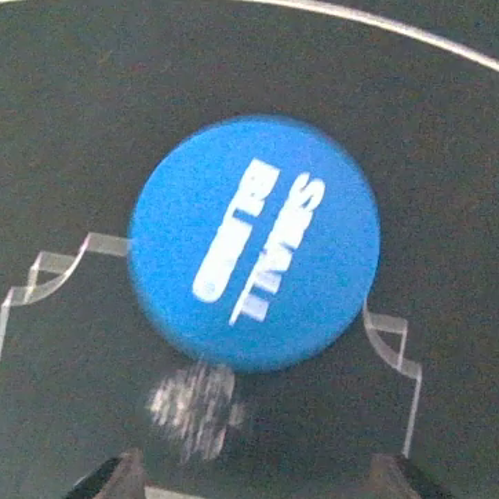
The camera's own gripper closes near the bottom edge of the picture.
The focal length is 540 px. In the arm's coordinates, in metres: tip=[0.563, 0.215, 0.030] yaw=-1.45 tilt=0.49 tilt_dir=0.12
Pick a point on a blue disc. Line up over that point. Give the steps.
Blue disc: at (255, 226)
Going straight down, the gripper lands at: (257, 461)
Error right in the picture: about 0.001 m
Error up in the picture: about 0.046 m
Picture right, in the arm's axes = (cos(yaw), sin(yaw)) = (cos(-1.45), sin(-1.45)) = (0.121, -0.993)
Picture up, in the arm's axes = (-sin(yaw), cos(yaw)) = (0.993, 0.121)
Move = error right * picture right + error up * picture up = 0.001 * (0.121, -0.993) + 0.046 * (0.993, 0.121) = (0.046, 0.005) m
Goal = tip + move = (0.563, 0.215) + (0.046, 0.005) = (0.609, 0.220) m
Length of the move = sqrt(0.046^2 + 0.005^2) = 0.046 m
Lined up before moving (within 0.02 m)? 0.046 >= 0.02, so no
